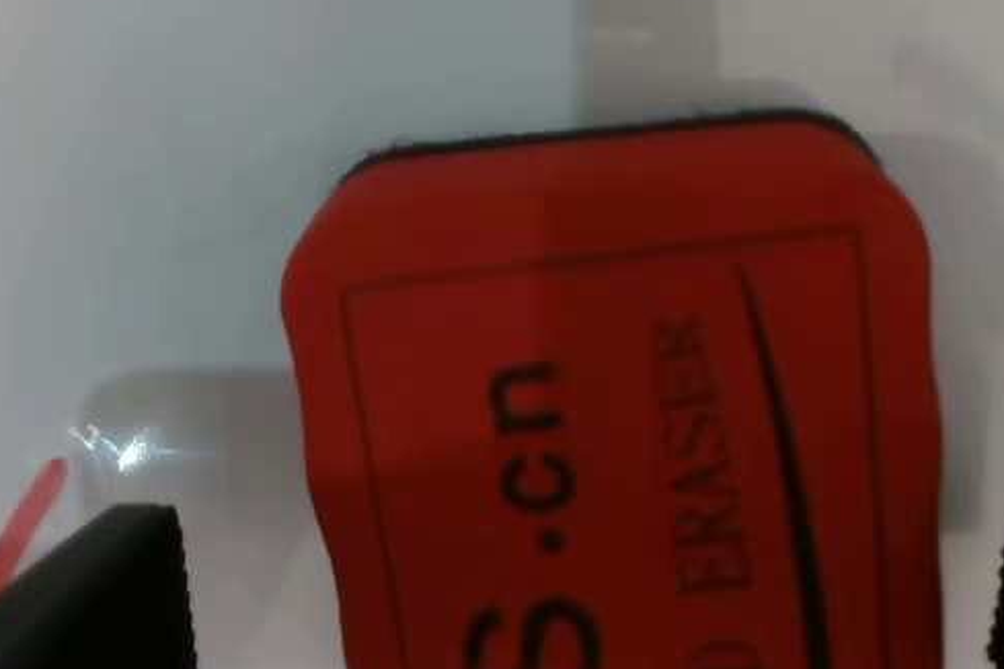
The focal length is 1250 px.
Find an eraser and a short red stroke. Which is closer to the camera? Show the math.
Eraser: at (606, 436), depth: about 11.1 cm
Short red stroke: at (13, 536), depth: about 13.7 cm
Compare the depths: 11.1 < 13.7
Closer: eraser
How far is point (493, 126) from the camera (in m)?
0.12
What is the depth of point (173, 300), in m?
0.13
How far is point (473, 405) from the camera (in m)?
0.11
